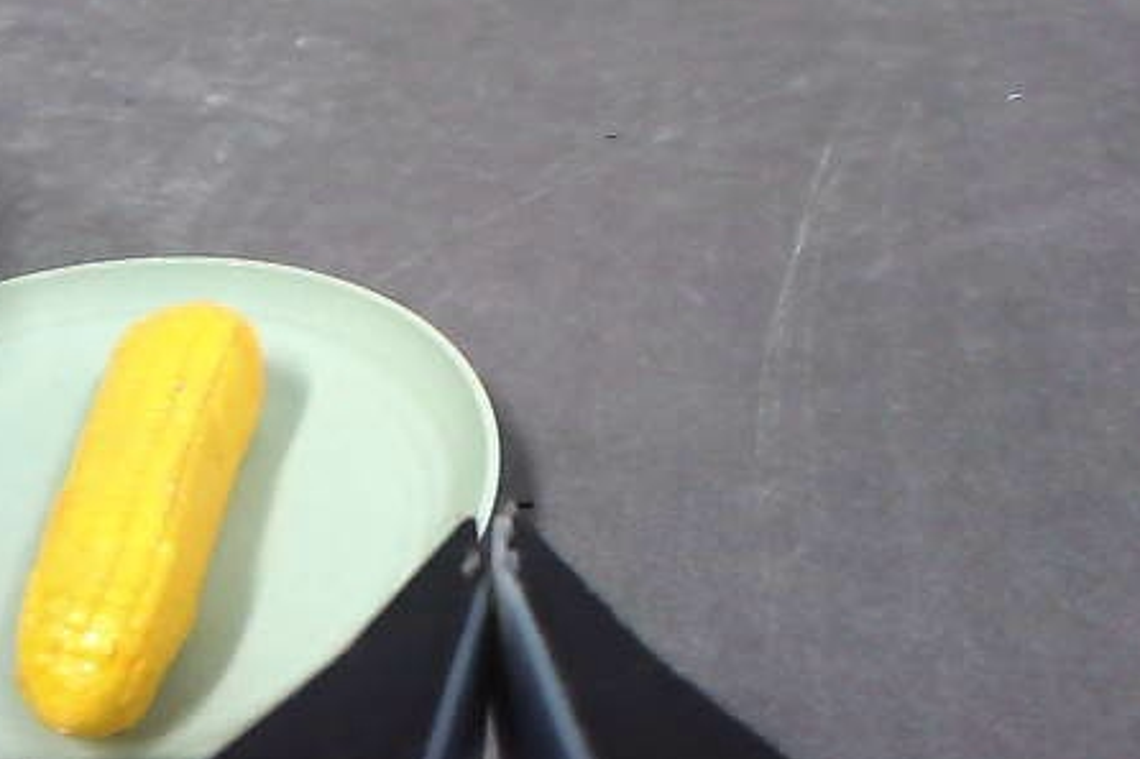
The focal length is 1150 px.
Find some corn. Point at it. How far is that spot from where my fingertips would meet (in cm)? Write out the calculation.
Where the fingertips would meet: at (492, 545), depth: about 13.4 cm
Corn: at (111, 596), depth: about 24.2 cm
Ahead = object depth - fingertip depth = 24.2 - 13.4 = 10.8 cm
Right of the fingertips: about -8.0 cm
Down from the fingertips: about 3.1 cm
Total distance = sqrt(ahead^2 + right^2 + down^2) = sqrt(10.8^2 + (-8.0)^2 + 3.1^2) = 13.8 cm
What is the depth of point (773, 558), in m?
0.301
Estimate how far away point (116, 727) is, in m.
0.238
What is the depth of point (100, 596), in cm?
24.1
